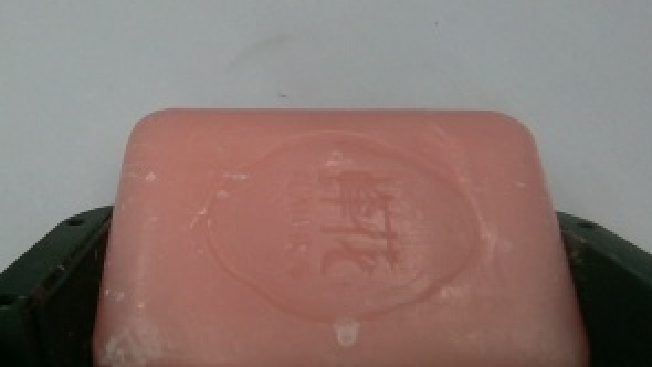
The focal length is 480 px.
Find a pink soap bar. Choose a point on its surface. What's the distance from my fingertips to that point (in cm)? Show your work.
Where the fingertips would meet: at (320, 244), depth ≈ 11.2 cm
Pink soap bar: at (337, 273), depth ≈ 7.3 cm
Forward = object depth - fingertip depth = 7.3 - 11.2 = -3.9 cm
Right of the fingertips ≈ -0.1 cm
Down from the fingertips ≈ 0.2 cm
Total distance = √(forward² + right² + down²) = √((-3.9)² + (-0.1)² + 0.2²) = 3.9 cm
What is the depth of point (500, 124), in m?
0.09
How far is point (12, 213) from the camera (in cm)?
11.2
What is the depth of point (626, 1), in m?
0.14
